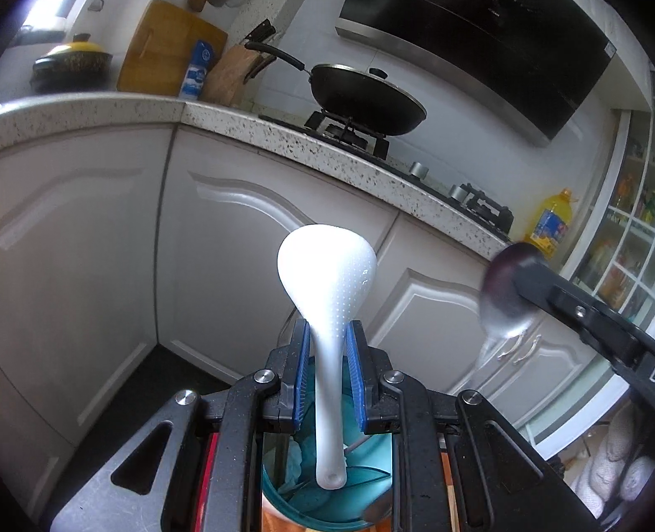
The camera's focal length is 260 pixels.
Q: Which of the spot at pixel (285,95) or the spot at pixel (166,94) is the shorter distance from the camera?
A: The spot at pixel (166,94).
Q: The spot at pixel (136,133): more than 150 millimeters from the lens or not? True or false?
A: True.
Q: Is the spot at pixel (342,127) or is the spot at pixel (243,167) the farther one from the camera?
A: The spot at pixel (342,127).
Q: How far is the spot at pixel (236,358) from me, looking through this camera?
A: 625 millimeters.
Q: Looking at this photo, what's the depth of the spot at pixel (136,276)?
A: 473 millimeters.
Q: Length of the straight line joining the spot at pixel (136,133) and the spot at pixel (166,94)?
A: 391 millimeters.
Q: Next, the distance between the spot at pixel (243,167) and the spot at pixel (236,358).
A: 481 millimeters.
